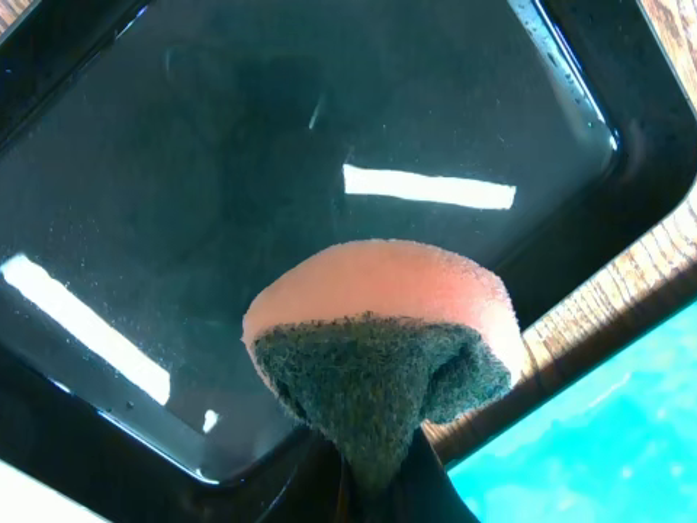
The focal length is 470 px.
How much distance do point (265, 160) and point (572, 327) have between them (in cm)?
17.4

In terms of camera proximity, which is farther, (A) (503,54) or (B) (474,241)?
(B) (474,241)

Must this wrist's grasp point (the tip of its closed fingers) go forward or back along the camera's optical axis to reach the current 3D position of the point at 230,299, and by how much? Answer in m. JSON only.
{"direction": "forward", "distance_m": 0.112}

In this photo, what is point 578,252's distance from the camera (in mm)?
191

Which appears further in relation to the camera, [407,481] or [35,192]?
[35,192]

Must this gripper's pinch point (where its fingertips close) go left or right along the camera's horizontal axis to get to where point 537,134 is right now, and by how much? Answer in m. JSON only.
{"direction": "right", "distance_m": 0.078}

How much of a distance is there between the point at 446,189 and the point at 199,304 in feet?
0.384

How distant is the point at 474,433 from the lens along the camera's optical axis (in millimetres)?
255

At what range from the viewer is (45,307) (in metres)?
0.198

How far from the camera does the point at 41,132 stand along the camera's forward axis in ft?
0.575

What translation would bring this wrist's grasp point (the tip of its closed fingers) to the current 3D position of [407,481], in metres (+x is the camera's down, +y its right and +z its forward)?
(-0.004, 0.005, -0.032)

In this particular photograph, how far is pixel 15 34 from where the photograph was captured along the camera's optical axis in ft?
0.433

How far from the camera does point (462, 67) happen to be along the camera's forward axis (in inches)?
7.29

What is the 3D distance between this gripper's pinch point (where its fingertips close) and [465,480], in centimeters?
19.8

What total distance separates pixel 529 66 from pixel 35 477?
247 millimetres

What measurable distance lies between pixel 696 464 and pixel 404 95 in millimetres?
290

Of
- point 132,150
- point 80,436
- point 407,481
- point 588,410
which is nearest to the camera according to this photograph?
point 407,481

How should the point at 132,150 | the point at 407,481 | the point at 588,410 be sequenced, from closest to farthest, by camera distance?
1. the point at 407,481
2. the point at 132,150
3. the point at 588,410

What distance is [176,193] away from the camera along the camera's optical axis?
0.189 metres

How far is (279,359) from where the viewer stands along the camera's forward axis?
78 mm

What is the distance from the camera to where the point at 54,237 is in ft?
0.620

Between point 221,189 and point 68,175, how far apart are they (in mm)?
56

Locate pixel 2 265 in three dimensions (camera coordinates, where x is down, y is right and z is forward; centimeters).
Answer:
(0.1, -13.6, 19.0)

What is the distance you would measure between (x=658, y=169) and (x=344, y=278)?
17.1 centimetres

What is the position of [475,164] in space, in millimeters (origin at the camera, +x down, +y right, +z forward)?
(-41, 54, 199)

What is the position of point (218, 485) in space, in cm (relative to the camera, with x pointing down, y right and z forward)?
(11.3, -6.5, 23.9)

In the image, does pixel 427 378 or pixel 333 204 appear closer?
pixel 427 378
